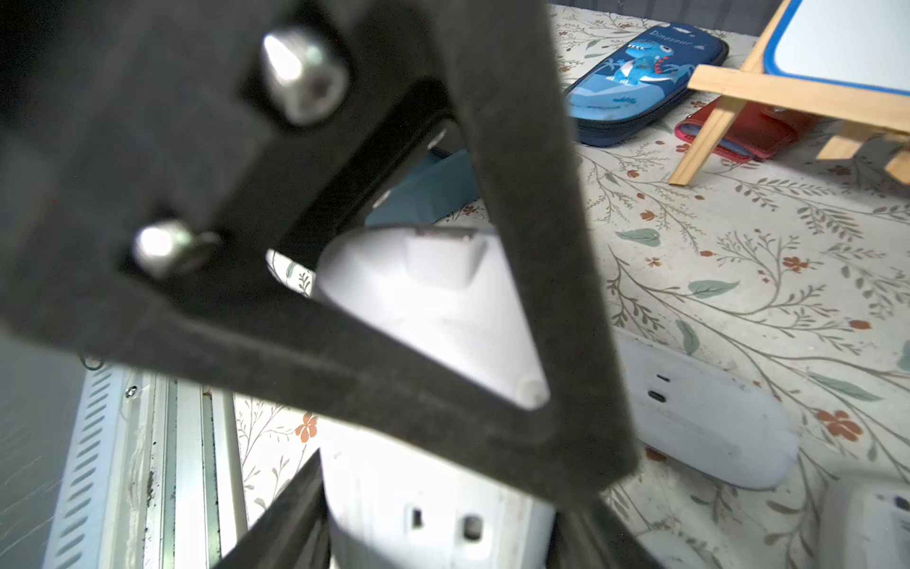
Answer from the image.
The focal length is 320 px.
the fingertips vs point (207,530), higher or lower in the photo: higher
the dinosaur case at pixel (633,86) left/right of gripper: right
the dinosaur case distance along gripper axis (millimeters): 322
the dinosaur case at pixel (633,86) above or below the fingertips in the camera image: above
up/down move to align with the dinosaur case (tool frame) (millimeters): up: 108
